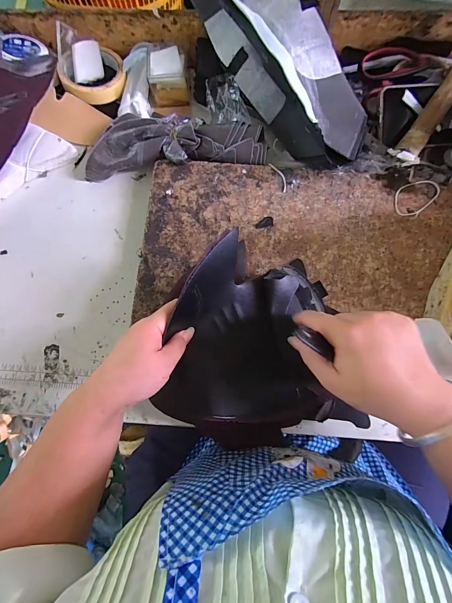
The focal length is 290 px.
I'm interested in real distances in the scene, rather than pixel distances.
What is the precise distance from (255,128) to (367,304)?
272 millimetres

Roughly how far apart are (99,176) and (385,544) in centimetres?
49.7

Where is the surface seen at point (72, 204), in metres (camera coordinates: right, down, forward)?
(-0.223, -0.141, 0.430)

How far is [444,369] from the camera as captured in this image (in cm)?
31.9

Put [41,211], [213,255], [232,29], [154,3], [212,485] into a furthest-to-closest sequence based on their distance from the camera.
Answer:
[154,3] > [41,211] > [232,29] > [213,255] > [212,485]

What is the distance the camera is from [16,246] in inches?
16.33

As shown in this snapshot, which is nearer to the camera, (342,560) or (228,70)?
(342,560)

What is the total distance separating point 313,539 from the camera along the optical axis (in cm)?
18.5

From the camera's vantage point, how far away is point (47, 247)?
1.365 ft

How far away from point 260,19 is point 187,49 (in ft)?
0.483

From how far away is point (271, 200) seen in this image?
389 millimetres

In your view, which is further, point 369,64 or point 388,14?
point 369,64

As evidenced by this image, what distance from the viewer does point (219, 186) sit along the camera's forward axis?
1.296 ft

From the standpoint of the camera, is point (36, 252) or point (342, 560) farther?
point (36, 252)

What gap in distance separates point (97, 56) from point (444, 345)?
23.76 inches

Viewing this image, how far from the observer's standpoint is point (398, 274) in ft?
1.205

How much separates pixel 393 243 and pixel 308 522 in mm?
326

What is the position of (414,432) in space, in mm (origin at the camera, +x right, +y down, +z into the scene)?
(140, 98, 219)

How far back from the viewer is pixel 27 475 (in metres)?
0.259

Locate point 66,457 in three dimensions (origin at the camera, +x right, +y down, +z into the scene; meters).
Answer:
(-0.138, 0.135, 0.255)

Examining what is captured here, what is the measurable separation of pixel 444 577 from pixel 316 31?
504 millimetres

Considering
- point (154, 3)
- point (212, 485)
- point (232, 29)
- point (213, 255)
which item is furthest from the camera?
point (154, 3)

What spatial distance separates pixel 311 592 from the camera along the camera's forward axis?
0.544 feet
